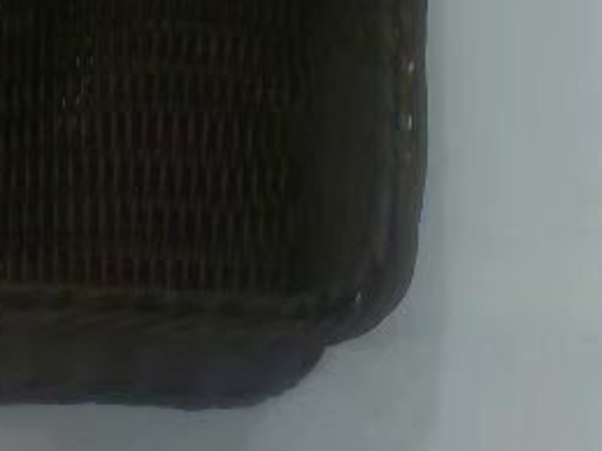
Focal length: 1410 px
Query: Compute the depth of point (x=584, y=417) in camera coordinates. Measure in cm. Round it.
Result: around 48 cm
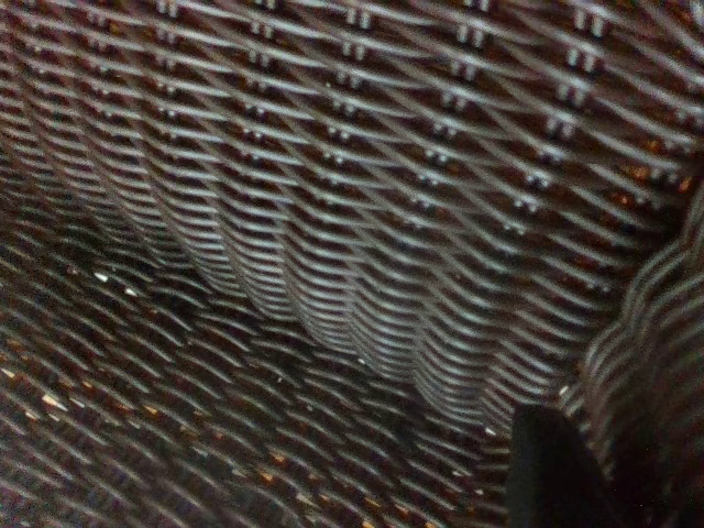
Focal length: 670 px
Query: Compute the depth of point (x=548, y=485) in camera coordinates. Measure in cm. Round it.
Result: around 9 cm
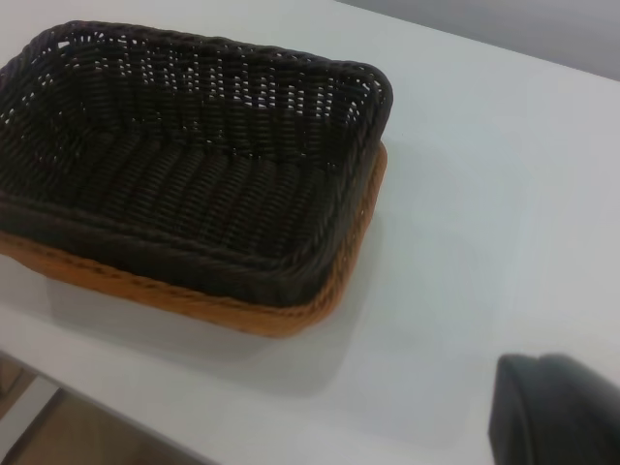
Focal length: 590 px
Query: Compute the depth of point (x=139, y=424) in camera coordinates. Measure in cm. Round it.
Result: around 42 cm
